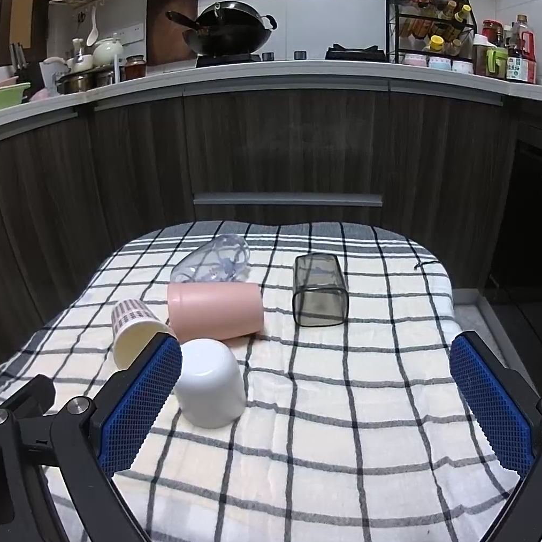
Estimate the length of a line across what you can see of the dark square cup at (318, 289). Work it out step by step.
Actual size ~ 6.1 cm
Edge pixels: (293, 289), (346, 289)
Size in pixels = 346 - 293 = 53 px
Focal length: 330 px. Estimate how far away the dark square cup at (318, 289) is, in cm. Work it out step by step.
Distance from the camera = focal length * actual size / size in pixels = 330 * 6.1 / 53 = 38.0 cm
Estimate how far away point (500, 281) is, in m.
0.95
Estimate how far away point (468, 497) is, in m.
0.18
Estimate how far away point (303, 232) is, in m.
0.62
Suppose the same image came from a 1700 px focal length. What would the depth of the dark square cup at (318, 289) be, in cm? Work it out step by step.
Distance from the camera = focal length * actual size / size in pixels = 1700 * 6.1 / 53 = 195.7 cm
